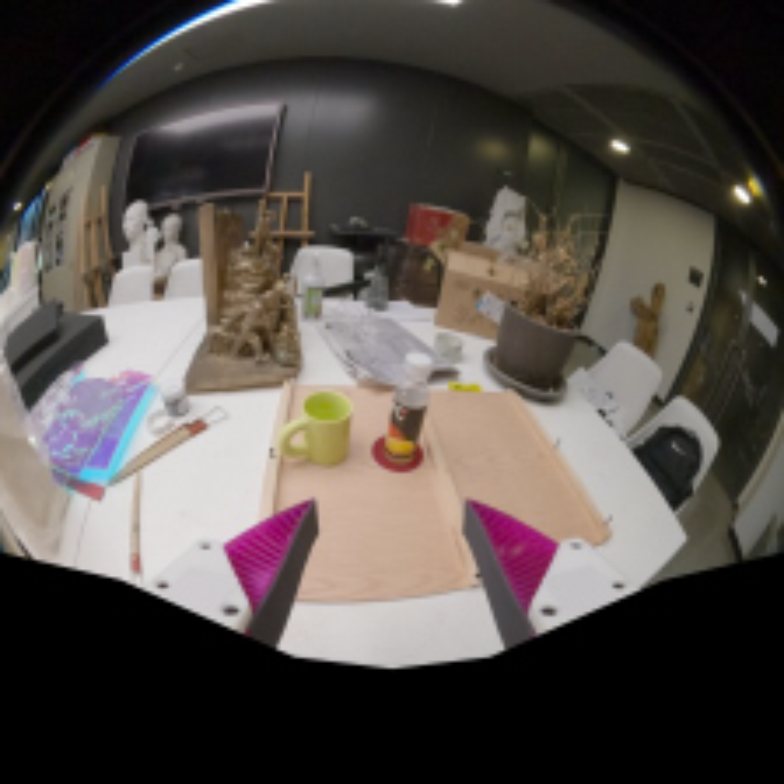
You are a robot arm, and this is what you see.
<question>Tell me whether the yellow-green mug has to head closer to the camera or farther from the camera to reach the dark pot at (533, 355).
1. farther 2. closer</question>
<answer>1.</answer>
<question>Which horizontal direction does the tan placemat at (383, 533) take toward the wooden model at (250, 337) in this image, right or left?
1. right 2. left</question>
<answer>2.</answer>
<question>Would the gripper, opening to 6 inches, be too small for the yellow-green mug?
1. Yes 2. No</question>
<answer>2.</answer>
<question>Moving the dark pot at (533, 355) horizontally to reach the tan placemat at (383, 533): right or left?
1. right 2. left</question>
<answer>2.</answer>
